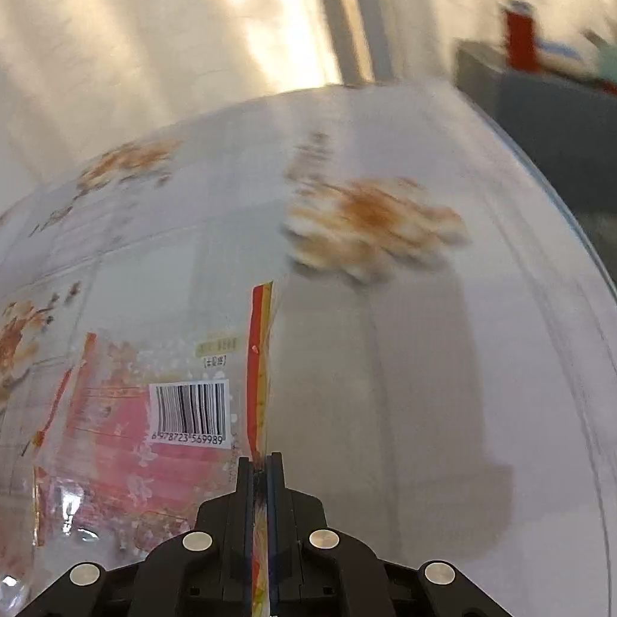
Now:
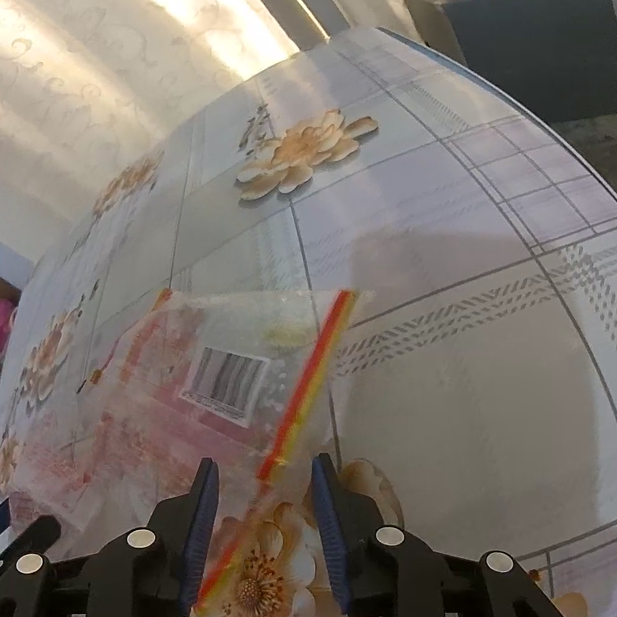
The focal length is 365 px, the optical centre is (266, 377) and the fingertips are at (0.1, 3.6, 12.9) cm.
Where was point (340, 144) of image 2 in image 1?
[420, 234]
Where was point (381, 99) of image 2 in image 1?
[464, 189]
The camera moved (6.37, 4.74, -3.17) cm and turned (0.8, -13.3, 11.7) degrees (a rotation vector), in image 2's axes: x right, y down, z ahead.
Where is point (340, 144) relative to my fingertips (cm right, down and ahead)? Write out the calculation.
Match in image 1: (420, 234)
Lens distortion: noticeable, but triangulation still works here
With the camera's turn undone = (420, 234) rotated by (-0.8, 13.3, -11.7) degrees = (493, 181)
Shift in x = 493 − 340 = 153 px
Pixels from centre = 493 − 266 = 227 px
Depth = (focal length × move right − pixels from centre × move ahead) ÷ shift = (365 × 6.37 − 227 × (-3.17)) ÷ 153 = (2325.05 − (-719.59)) ÷ 153 = 3044.64 ÷ 153 = 19.9 cm
Right of the camera ≈ 4.8 cm
Down from the camera ≈ -15.2 cm
Offset = (right, down, depth) − fingertips = (4.8, -15.2, 19.9) − (0.1, 3.6, 12.9) = (4.7, -18.8, 7.0) cm
Between the fingers? no
